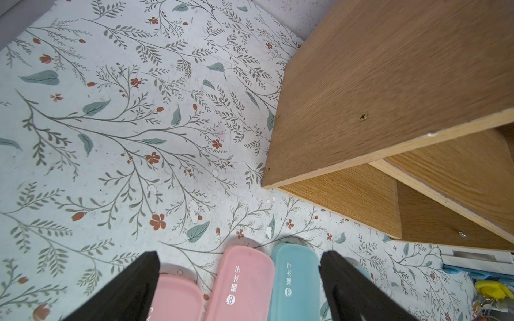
Input: Would the jaws have to travel up or down in the wrist-cam image to be aimed directly at the teal case located at (295, 295)?
Output: Down
Input: Along the approach axis only, how far from the fingertips to the teal case located at (295, 295)? [m]
Output: 0.073 m
Input: What translation, sideways and vertical only, points the jaws at the pink case located at (243, 284)? [m]
Output: Left by 0.001 m / down by 0.137 m
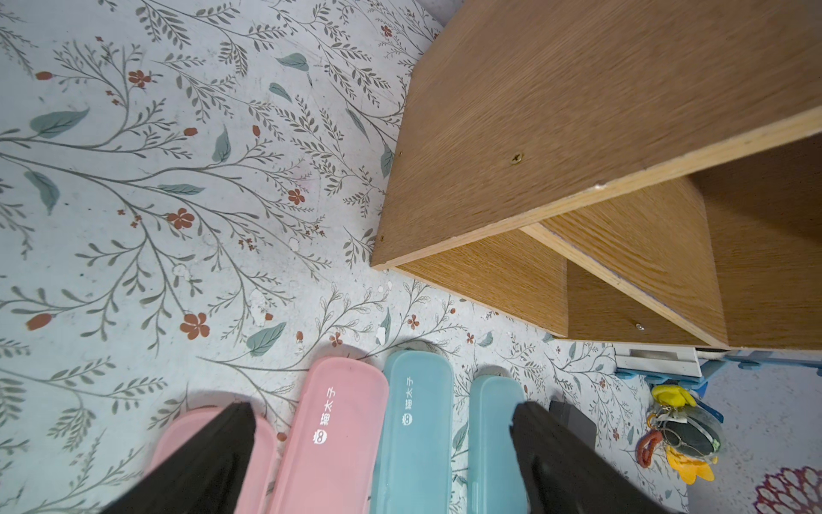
Input: Would the jaws have to travel up or down in the wrist-cam image to be aimed directly at the teal case located at (412, 470)?
Output: Down
Input: Along the approach axis only, how far from the fingertips to the pink case located at (326, 468)? [m]
Output: 0.063 m
Input: What translation, sideways and vertical only, points the jaws at the pink case located at (326, 468)? [m]
Output: Left by 0.049 m / down by 0.145 m
